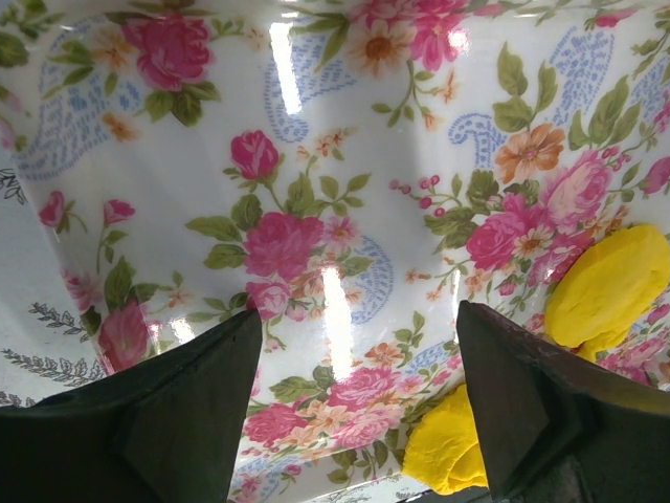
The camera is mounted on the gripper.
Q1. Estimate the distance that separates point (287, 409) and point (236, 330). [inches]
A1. About 3 in

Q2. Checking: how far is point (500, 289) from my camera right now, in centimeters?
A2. About 18 cm

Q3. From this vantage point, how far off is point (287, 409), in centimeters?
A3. About 19 cm

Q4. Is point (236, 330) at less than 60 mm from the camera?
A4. Nope

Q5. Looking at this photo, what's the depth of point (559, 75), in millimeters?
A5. About 131 mm

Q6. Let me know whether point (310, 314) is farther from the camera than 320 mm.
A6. Nope

